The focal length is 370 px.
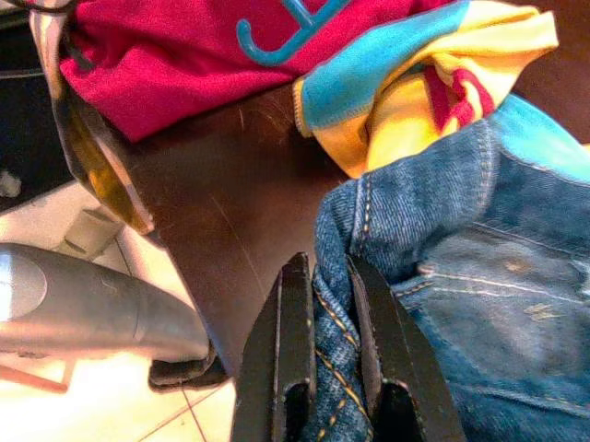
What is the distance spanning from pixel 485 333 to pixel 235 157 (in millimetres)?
179

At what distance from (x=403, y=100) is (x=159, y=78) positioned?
166mm

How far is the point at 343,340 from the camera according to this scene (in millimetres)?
81

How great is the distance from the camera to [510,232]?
0.453 ft

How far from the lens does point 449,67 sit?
20.9 cm

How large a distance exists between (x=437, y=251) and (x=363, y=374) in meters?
0.069

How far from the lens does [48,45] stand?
271 mm

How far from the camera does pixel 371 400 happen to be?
0.070 meters

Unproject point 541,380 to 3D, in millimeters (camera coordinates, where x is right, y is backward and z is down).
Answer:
(80, -120, 53)

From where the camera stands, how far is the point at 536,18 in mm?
222

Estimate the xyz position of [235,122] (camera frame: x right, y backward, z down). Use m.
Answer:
(-0.042, -0.266, -0.066)

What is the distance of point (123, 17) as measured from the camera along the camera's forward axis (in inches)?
9.43

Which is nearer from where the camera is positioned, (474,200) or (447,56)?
(474,200)

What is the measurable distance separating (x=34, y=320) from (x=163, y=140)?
214 mm

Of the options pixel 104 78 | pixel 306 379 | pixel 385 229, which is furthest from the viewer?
pixel 104 78

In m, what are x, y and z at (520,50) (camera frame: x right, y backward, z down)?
(0.133, -0.218, -0.098)

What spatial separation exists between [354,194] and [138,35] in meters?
0.220

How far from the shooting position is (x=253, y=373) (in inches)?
2.69

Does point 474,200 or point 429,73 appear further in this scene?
point 429,73

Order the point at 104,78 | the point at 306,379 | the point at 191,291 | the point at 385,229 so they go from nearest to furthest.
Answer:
the point at 306,379 < the point at 385,229 < the point at 191,291 < the point at 104,78

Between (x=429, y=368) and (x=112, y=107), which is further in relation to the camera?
(x=112, y=107)

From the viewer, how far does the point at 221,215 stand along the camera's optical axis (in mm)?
225

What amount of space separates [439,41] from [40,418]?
97.4cm
